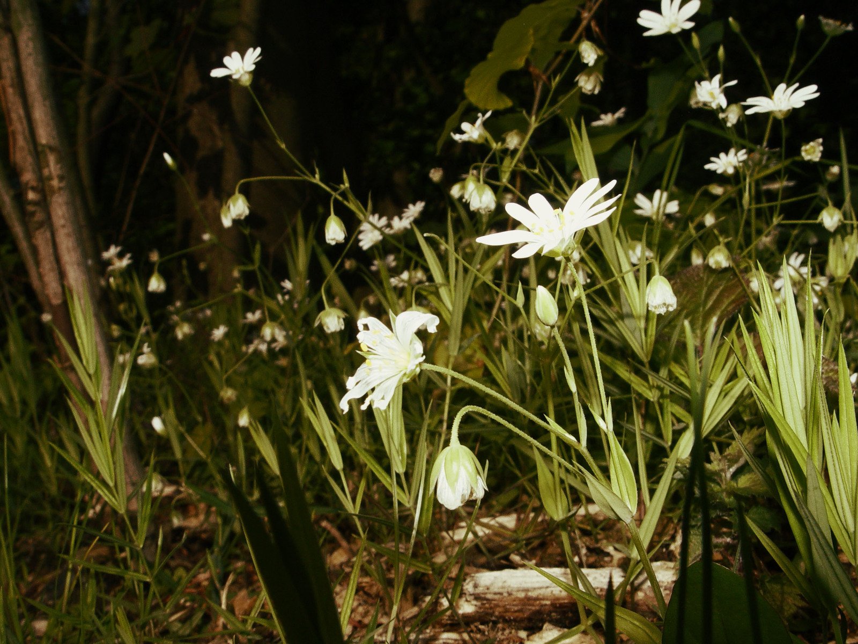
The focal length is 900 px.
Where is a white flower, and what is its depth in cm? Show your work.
Location: (553, 221)
Endpoints: (481, 243), (619, 195)
Apparent span = √((619 - 481)² + (243 - 195)²) = 146 px
True span ≈ 2.9 cm
Depth = focal length × true span / apparent span = 900 × 2.9 / 146 = 17.9 cm
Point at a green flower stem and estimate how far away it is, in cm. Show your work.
Location: (593, 343)
Endpoints: (577, 271), (607, 421)
Apparent span = √((607 - 577)² + (421 - 271)²) = 153 px
True span ≈ 2.8 cm
Depth = focal length × true span / apparent span = 900 × 2.8 / 153 = 16.5 cm
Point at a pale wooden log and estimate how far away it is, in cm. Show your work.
Location: (544, 594)
Endpoints: (443, 603), (674, 582)
Apparent span = √((674 - 443)² + (603 - 582)²) = 232 px
True span ≈ 6.2 cm
Depth = focal length × true span / apparent span = 900 × 6.2 / 232 = 24.1 cm
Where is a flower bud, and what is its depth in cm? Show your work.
Location: (457, 476)
Endpoints: (453, 438), (460, 506)
Apparent span = √((460 - 453)² + (506 - 438)²) = 68 px
True span ≈ 1.3 cm
Depth = focal length × true span / apparent span = 900 × 1.3 / 68 = 17.2 cm
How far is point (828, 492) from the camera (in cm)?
17.3
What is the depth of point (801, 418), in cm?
17.6
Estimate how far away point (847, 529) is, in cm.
17.2
